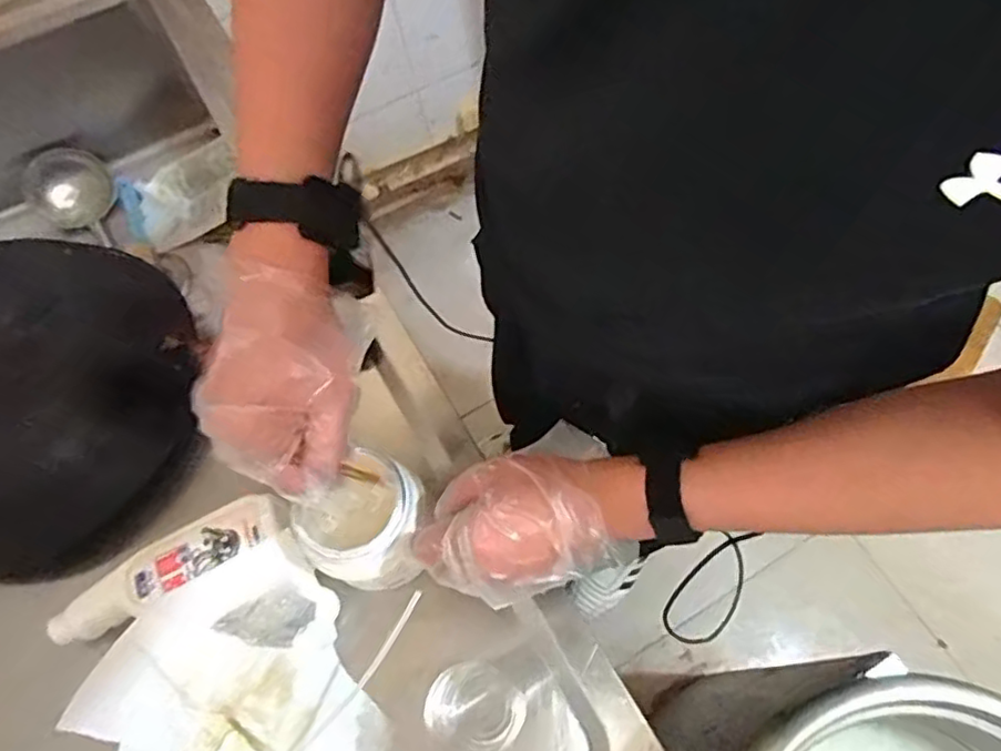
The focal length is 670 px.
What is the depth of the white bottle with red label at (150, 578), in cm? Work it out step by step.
Edges: (46, 633), (280, 504)
Physical size ≈ 21.7 cm
Size in the image = √((280 - 46)² + (633 - 504)²) = 267 px
Depth = focal length × physical size / size in the image = 670 × 21.7 / 267 = 54.5 cm
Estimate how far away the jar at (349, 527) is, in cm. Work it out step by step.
Edges: (358, 447), (358, 589)
Physical size ≈ 11.2 cm
Size in the image = 589 - 447 = 142 px
Depth = focal length × physical size / size in the image = 670 × 11.2 / 142 = 52.8 cm
